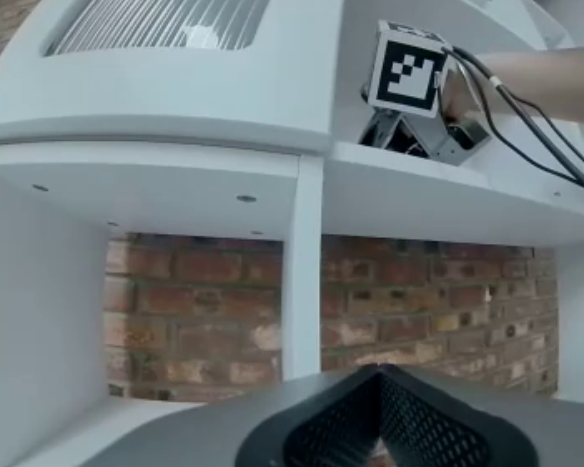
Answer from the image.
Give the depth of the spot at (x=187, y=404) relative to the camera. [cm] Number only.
33.7

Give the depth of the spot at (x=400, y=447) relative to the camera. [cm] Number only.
7.6

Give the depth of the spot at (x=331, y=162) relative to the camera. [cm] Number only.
16.3

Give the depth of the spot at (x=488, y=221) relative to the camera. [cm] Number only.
26.4

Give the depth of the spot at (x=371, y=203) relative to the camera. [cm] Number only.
24.2

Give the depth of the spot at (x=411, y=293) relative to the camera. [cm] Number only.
46.5

